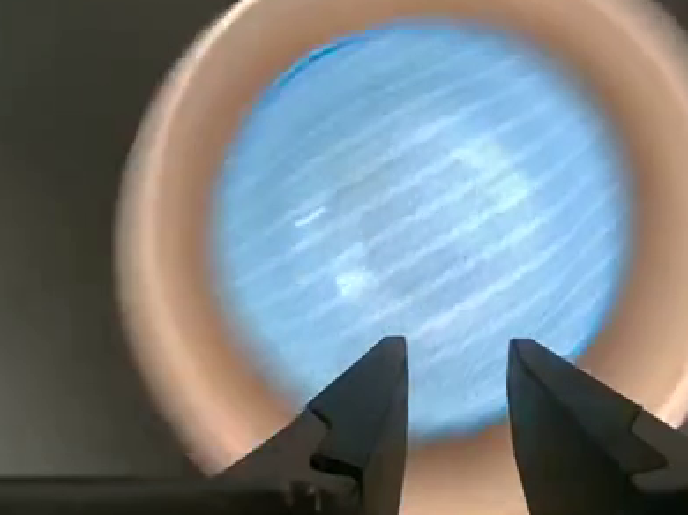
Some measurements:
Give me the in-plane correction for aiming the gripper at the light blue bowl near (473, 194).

Translate 2.0 cm right and 0.4 cm up.

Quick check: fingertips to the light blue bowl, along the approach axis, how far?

Roughly 11.9 cm.

